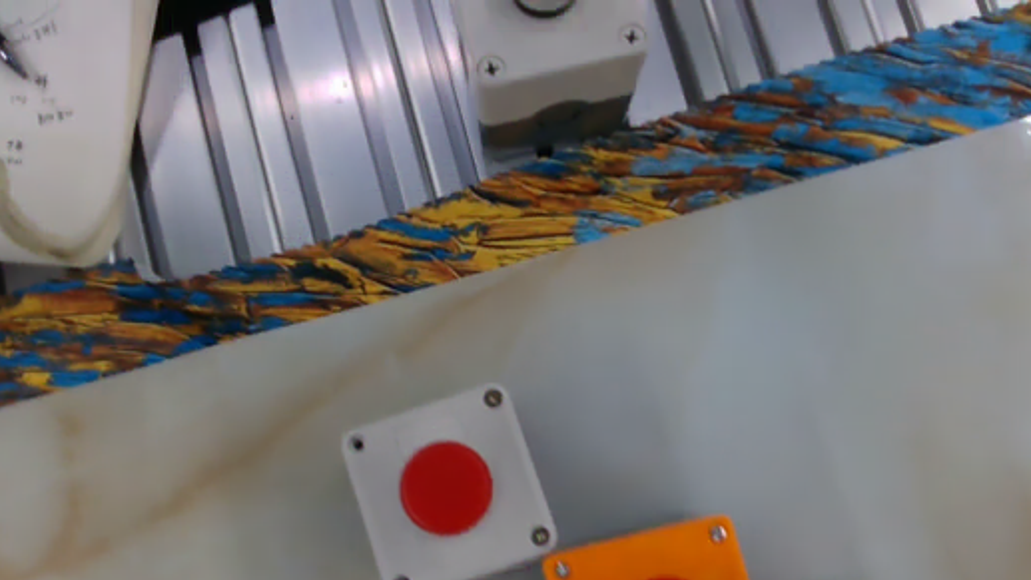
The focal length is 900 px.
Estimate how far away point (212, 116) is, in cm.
46.5
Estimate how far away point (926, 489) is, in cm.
43.0
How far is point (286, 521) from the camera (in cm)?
43.0
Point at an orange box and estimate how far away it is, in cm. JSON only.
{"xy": [663, 575], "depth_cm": 35.9}
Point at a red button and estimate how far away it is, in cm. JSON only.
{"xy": [445, 485], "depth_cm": 33.5}
